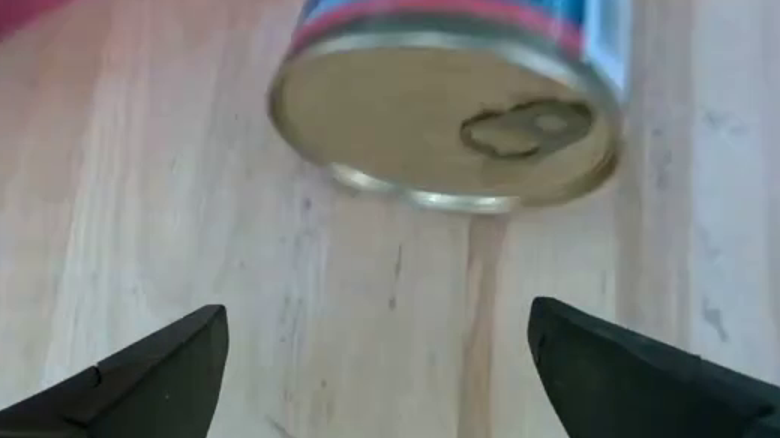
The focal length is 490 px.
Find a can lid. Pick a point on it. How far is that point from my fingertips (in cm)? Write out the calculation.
Where the fingertips would meet: at (376, 318), depth ≈ 11.0 cm
Can lid: at (462, 122), depth ≈ 10.9 cm
Ahead = object depth − fingertip depth = 10.9 − 11.0 = -0.1 cm
Right of the fingertips ≈ 1.9 cm
Down from the fingertips ≈ -4.4 cm
Straight-line distance = √(ahead² + right² + down²) = √((-0.1)² + 1.9² + (-4.4)²) = 4.8 cm
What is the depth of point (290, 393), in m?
0.15
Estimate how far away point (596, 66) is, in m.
0.09
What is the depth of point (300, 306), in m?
0.16
